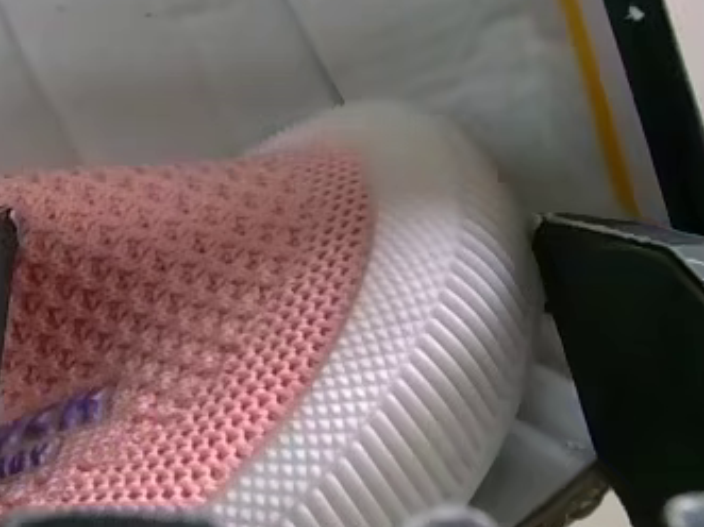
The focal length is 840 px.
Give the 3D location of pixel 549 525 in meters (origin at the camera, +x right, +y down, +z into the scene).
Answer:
(0.022, 0.030, 0.102)

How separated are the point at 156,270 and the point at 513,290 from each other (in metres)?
0.042

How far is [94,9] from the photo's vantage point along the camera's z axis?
12.5 centimetres

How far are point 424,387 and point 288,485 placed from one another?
0.67 inches

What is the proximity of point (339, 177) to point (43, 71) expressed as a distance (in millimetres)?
52

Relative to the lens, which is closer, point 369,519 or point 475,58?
point 369,519

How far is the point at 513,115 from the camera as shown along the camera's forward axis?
0.113m

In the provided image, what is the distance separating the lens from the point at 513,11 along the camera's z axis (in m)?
0.108

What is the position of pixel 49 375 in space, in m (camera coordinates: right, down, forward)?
(-0.036, 0.013, 0.097)

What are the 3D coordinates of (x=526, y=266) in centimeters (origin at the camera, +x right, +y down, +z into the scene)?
(2.0, 0.0, 10.4)

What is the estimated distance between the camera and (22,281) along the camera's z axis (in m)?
0.098

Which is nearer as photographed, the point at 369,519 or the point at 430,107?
the point at 369,519

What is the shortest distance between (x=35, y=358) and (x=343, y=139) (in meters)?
0.048

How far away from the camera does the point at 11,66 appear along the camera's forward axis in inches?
4.71

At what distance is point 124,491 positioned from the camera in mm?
88

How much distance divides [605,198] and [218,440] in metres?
0.054

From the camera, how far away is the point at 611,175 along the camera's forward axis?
0.344 ft

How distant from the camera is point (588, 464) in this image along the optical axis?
3.93 inches

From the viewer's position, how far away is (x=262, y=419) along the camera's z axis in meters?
0.089

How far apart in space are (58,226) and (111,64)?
3.8cm

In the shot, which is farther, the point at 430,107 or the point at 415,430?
the point at 430,107
